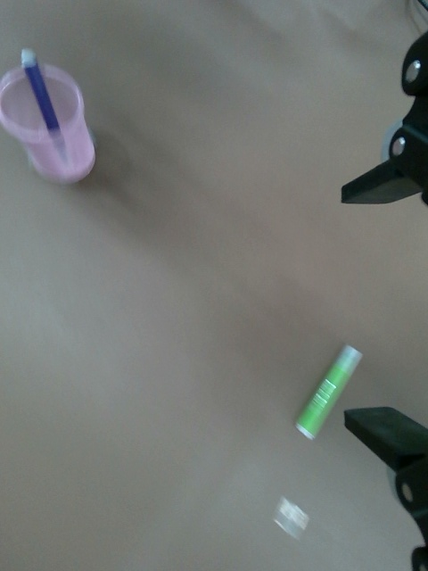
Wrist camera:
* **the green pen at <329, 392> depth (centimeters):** 46
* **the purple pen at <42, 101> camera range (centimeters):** 38
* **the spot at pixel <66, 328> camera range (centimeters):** 42
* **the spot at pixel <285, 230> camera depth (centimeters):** 50
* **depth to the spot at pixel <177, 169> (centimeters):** 49
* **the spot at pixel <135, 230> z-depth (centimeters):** 46
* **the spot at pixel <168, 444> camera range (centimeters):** 42
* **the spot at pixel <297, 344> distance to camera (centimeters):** 47
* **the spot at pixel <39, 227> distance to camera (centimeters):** 44
